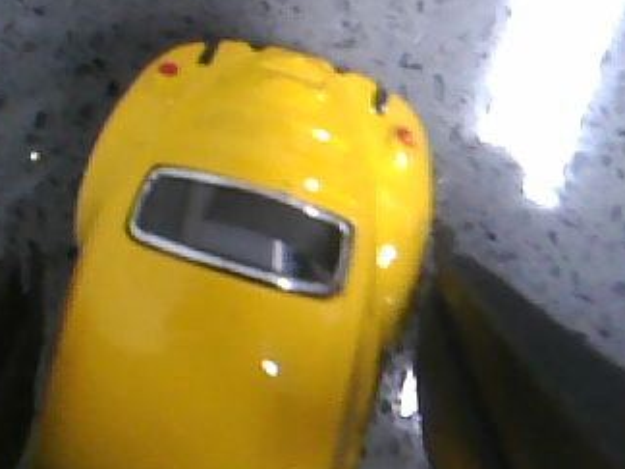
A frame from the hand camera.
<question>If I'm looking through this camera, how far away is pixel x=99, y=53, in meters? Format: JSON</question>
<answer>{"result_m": 0.139}</answer>
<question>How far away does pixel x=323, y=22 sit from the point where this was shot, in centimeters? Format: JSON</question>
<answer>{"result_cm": 13.7}</answer>
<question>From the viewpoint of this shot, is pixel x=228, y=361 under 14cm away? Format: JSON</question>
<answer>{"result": true}</answer>
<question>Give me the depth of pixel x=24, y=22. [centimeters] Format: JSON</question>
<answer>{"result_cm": 13.8}</answer>
